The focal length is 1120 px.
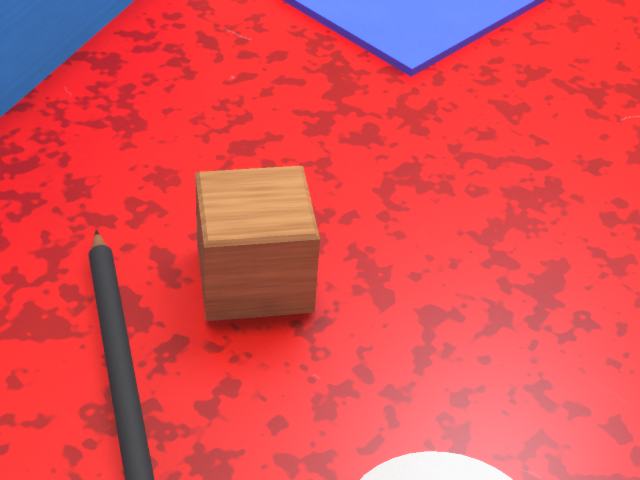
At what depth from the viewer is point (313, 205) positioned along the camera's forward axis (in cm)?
40.8

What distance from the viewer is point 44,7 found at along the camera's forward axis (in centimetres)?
43.9

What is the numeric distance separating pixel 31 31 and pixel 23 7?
12 millimetres

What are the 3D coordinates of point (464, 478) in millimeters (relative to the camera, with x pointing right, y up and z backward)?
(39, -64, -302)

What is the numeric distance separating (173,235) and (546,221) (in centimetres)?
13.5

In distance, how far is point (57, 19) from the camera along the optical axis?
1.478 ft

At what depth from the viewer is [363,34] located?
485 millimetres

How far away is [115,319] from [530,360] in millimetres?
132

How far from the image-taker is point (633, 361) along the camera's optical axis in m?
0.361

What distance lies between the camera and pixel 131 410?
326 mm

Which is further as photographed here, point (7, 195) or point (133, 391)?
point (7, 195)

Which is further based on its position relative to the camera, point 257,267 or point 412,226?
point 412,226

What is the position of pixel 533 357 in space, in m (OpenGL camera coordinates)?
(0.068, -0.038, -0.360)

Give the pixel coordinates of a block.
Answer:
(256, 242)

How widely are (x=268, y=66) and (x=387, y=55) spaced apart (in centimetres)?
5.1

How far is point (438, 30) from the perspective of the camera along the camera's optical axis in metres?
0.491

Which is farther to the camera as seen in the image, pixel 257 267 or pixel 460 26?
pixel 460 26

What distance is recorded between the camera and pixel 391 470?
302 millimetres
